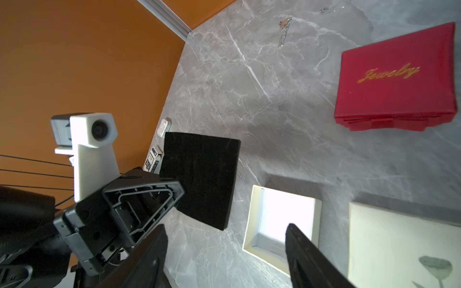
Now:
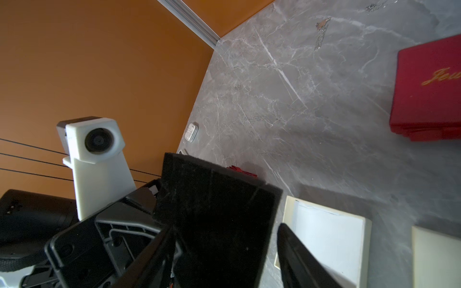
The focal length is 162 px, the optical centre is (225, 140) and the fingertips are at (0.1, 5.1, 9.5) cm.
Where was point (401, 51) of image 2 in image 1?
[344, 52]
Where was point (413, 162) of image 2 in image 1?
[352, 149]
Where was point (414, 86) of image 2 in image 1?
[352, 84]
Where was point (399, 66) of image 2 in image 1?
[342, 65]
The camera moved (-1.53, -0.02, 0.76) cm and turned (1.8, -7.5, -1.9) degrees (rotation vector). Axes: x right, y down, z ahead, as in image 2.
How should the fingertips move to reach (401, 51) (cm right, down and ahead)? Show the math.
Match in image 1: (344, 52)
Lens distortion: small
With the camera's turn undone = (344, 52) rotated by (-1.8, 7.5, 1.9) degrees = (381, 53)
Disparity in x = 381 - 401 = -20 px
Pixels from centre = 381 - 225 = 156 px
Depth = (focal length × move right - pixels from centre × move ahead) / disparity = (162 × (-1.53) - 156 × 0.76) / (-20) = (-247.86 - 118.56) / (-20) = -366.42 / (-20) = 18.3 cm
Right of the camera ≈ 20.0 cm
Down from the camera ≈ -9.4 cm
Offset = (right, down, depth) - fingertips = (20.0, -9.4, 18.3) - (0.1, 5.1, 9.5) = (19.9, -14.5, 8.8) cm
Is that point where the fingertips would close? no
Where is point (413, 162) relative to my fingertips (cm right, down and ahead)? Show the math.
Match in image 1: (352, 149)
Lens distortion: small
With the camera's turn undone = (352, 149) rotated by (-1.8, 7.5, 1.9) degrees = (390, 161)
Disparity in x = 390 - 413 = -23 px
Pixels from centre = 390 - 225 = 165 px
Depth = (focal length × move right - pixels from centre × move ahead) / disparity = (162 × (-1.53) - 165 × 0.76) / (-23) = (-247.86 - 125.4) / (-23) = -373.26 / (-23) = 16.2 cm
Right of the camera = (x - centre x) × depth / focal length = (413 - 225) × 16.2 / 162 = 18.8 cm
Down from the camera = (y - centre y) × depth / focal length = (162 - 140) × 16.2 / 162 = 2.2 cm
Offset = (right, down, depth) - fingertips = (18.8, 2.2, 16.2) - (0.1, 5.1, 9.5) = (18.7, -2.9, 6.7) cm
Is that point where the fingertips would close? no
